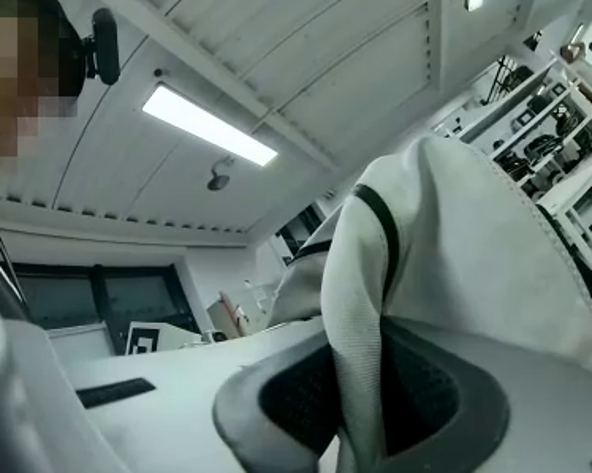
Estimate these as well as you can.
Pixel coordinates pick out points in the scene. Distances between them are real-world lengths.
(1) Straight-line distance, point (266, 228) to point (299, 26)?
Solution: 3.01 m
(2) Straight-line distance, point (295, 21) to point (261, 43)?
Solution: 0.31 m
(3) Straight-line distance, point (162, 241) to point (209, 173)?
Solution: 1.07 m
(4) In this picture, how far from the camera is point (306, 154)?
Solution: 3.06 m, roughly.
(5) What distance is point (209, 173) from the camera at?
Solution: Somewhere near 2.57 m.
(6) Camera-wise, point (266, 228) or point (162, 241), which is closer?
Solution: Point (162, 241), by the look of it.
